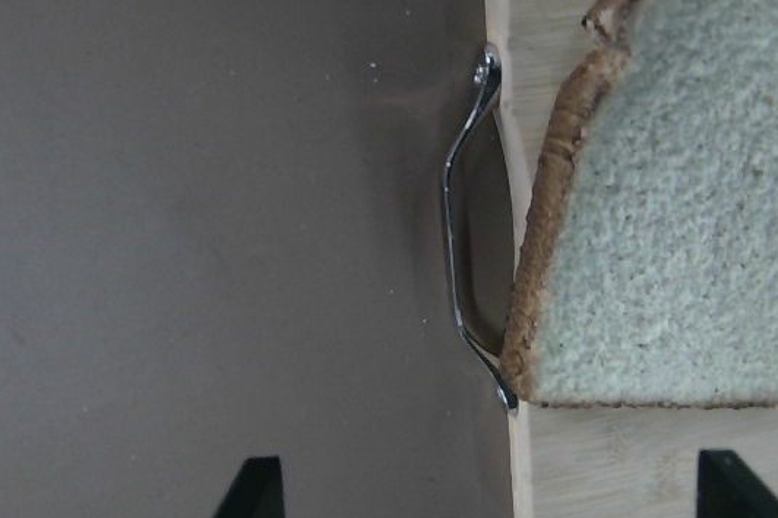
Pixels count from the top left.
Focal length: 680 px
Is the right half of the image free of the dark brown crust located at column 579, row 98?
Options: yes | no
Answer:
no
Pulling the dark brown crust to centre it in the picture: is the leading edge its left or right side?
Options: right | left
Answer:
left
